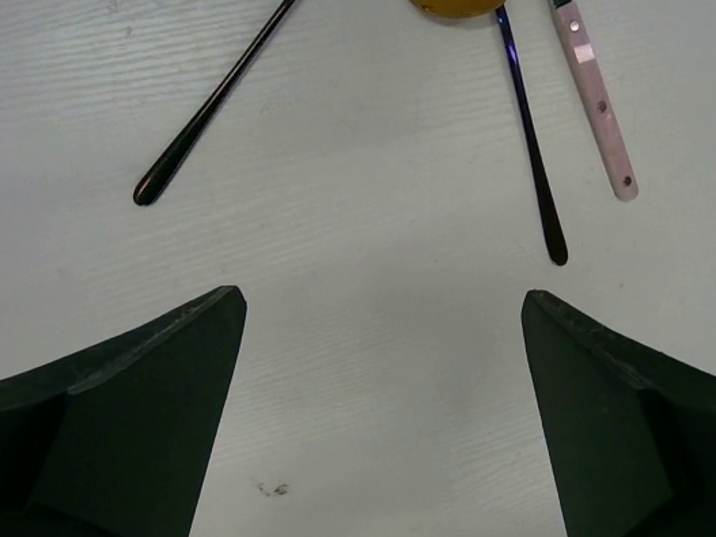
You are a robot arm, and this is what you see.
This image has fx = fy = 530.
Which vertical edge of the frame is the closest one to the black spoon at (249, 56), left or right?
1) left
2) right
1
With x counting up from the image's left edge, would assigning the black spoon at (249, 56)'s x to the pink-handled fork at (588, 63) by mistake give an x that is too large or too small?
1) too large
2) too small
2
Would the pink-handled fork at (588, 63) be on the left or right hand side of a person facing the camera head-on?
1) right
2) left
2
